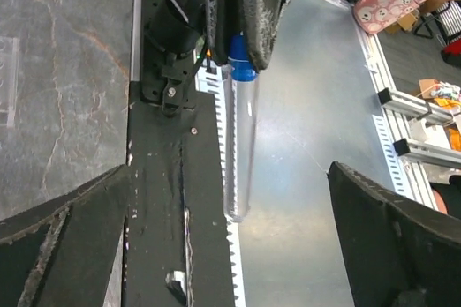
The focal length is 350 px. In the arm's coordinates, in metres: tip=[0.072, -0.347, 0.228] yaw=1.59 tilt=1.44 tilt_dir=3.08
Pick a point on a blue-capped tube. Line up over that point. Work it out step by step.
Blue-capped tube: at (242, 82)
Where the gripper would land: (109, 256)
Error right in the picture ≈ -0.011 m, after correcting for the viewing angle (in raw pixels, the point is right of the landing spot)
Error up in the picture ≈ 0.024 m
Picture right, in the arm's axes = (cos(yaw), sin(yaw)) = (cos(1.59), sin(1.59)) = (-0.019, 1.000)
Picture up, in the arm's axes = (-sin(yaw), cos(yaw)) = (-1.000, -0.019)
Move = error right × picture right + error up × picture up = -0.011 × (-0.019, 1.000) + 0.024 × (-1.000, -0.019) = (-0.024, -0.011) m
New position = tip + move = (0.072, -0.347) + (-0.024, -0.011) = (0.048, -0.358) m
Distance to move = √((-0.024)² + (-0.011)²) = 0.026 m
Lined up before the move (within 0.02 m)? 0.026 ≥ 0.02, so no
